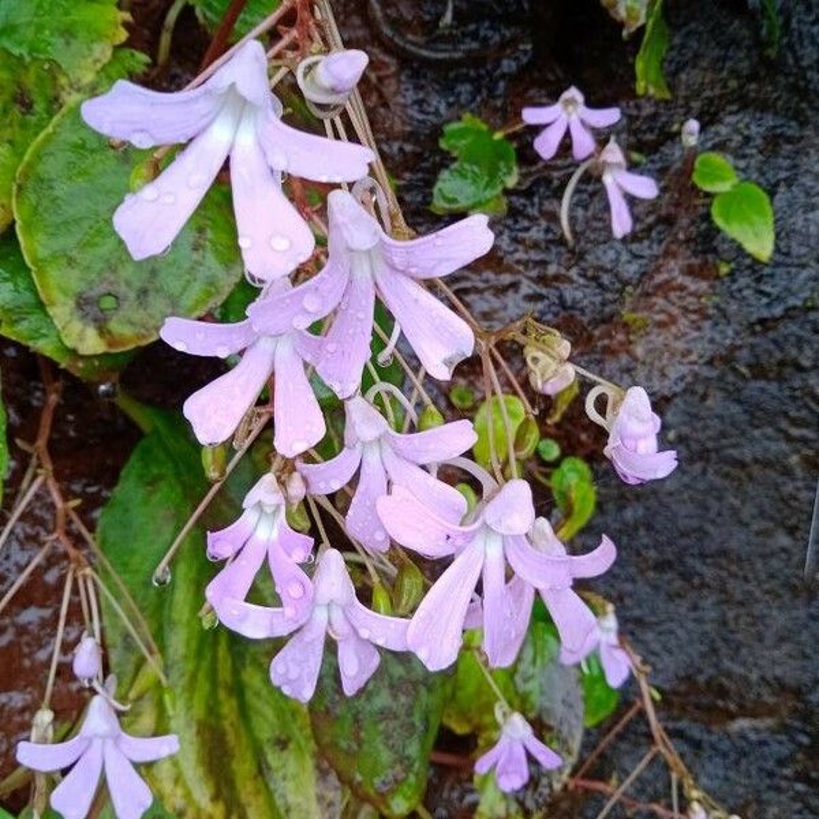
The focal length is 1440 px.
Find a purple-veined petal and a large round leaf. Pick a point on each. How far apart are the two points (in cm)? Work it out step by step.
Purple-veined petal: at (445, 610), depth ≈ 10.9 cm
Large round leaf: at (98, 255), depth ≈ 12.6 cm
Offset across the image ≈ 4.2 cm
Depth offset = 12.6 - 10.9 = 1.7 cm
Straight-line distance = √(offset across the image² + depth offset²) = √(4.2² + 1.7²) = 4.5 cm
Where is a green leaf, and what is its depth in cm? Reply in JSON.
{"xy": [197, 659], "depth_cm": 14.3}
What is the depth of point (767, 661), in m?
0.169
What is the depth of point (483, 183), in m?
0.165
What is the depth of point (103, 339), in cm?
12.5
